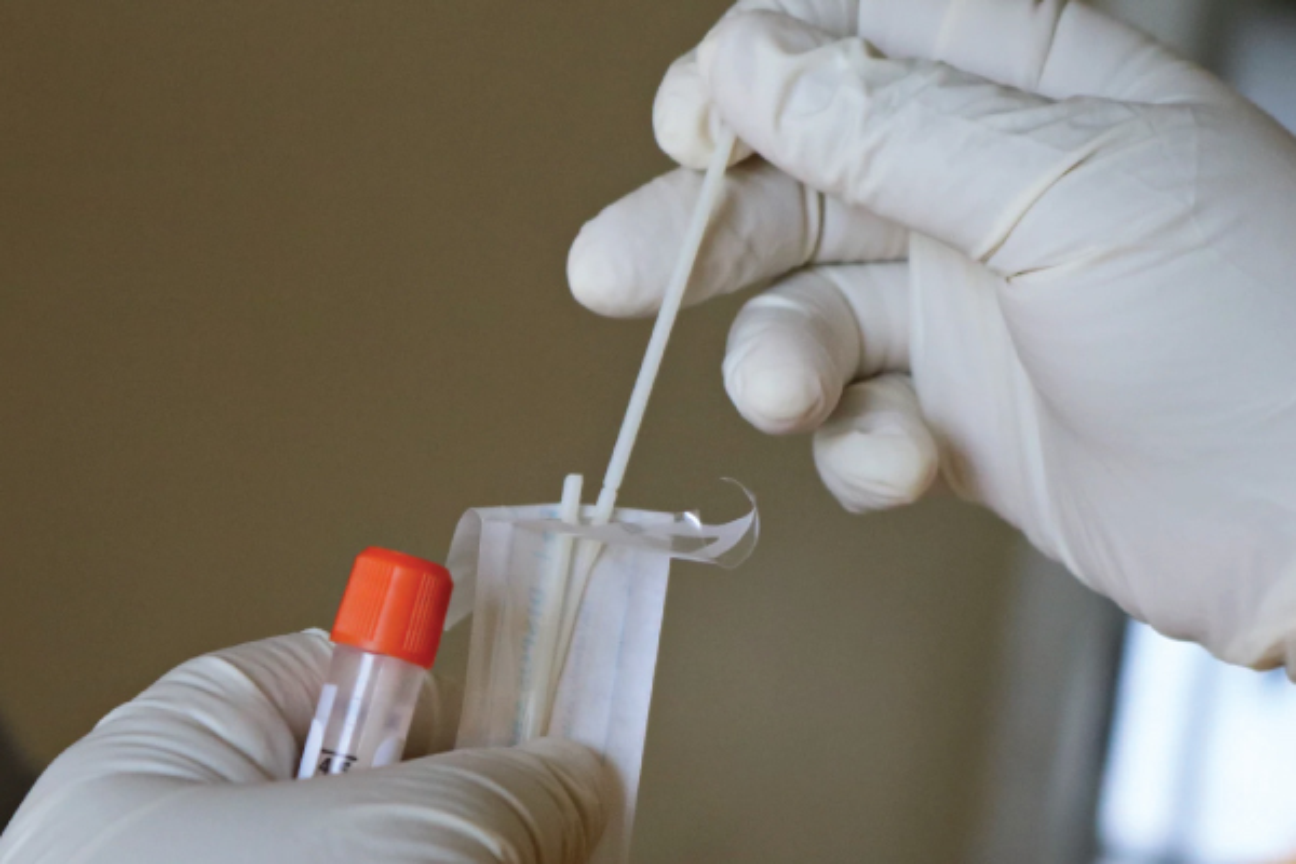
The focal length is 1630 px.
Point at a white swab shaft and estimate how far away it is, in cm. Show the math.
Location: (642, 387)
Endpoints: (551, 685), (729, 132)
Apparent size = √((729 − 551)² + (685 − 132)²) = 581 px
Real size ≈ 8.3 cm
Depth = focal length × real size / apparent size = 1630 × 8.3 / 581 = 23.3 cm
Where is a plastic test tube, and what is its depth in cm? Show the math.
Location: (376, 662)
Endpoints: (340, 772), (411, 556)
Apparent size = √((411 − 340)² + (772 − 556)²) = 227 px
Real size ≈ 2.9 cm
Depth = focal length × real size / apparent size = 1630 × 2.9 / 227 = 20.8 cm
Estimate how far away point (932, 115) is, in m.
0.229
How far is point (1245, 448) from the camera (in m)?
0.236
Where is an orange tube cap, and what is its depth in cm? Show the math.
Location: (394, 605)
Endpoints: (340, 605), (446, 608)
Apparent size = √((446 − 340)² + (608 − 605)²) = 106 px
Real size ≈ 1.3 cm
Depth = focal length × real size / apparent size = 1630 × 1.3 / 106 = 20.0 cm
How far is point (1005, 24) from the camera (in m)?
0.257
